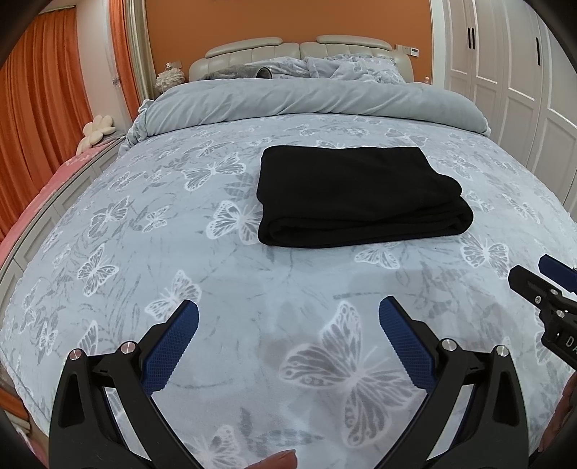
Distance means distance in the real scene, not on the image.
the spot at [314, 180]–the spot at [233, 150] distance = 35 centimeters
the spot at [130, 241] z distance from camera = 32 centimeters
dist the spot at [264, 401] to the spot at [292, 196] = 22 centimeters
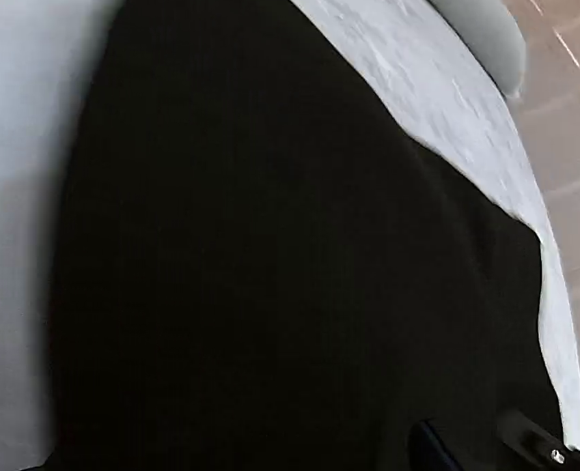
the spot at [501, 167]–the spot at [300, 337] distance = 57 centimeters
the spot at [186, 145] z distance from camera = 15 centimeters
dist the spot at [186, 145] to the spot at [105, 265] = 6 centimeters
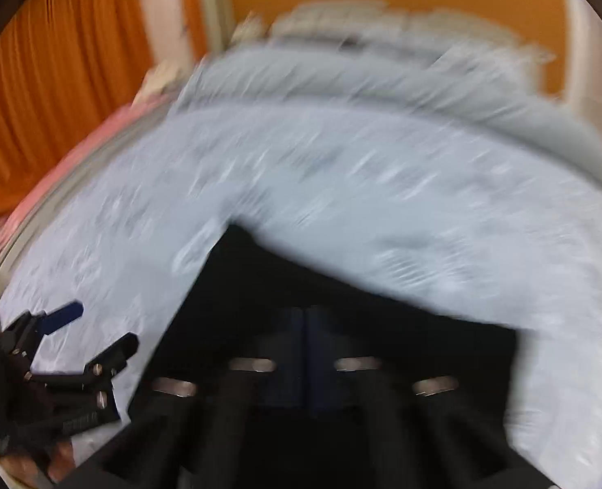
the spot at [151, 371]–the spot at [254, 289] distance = 15 centimeters
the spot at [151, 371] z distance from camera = 20 centimeters
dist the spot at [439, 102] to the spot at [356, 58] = 33 centimeters
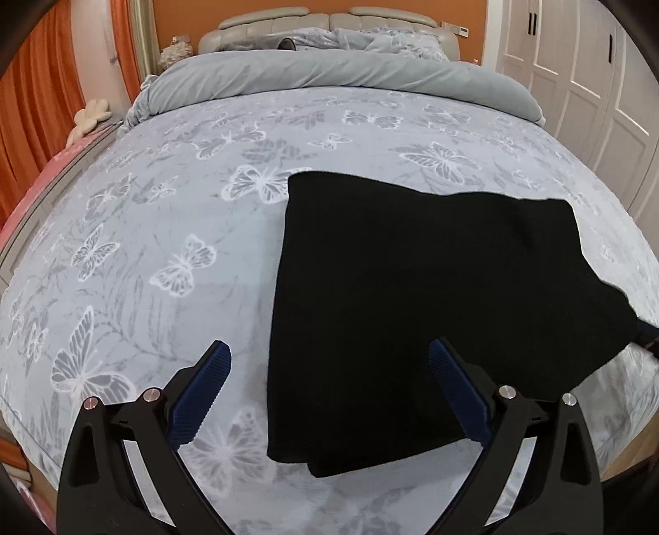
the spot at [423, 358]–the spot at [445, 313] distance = 3 centimeters
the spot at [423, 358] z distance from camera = 13 centimeters
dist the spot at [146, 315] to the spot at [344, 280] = 19 centimeters
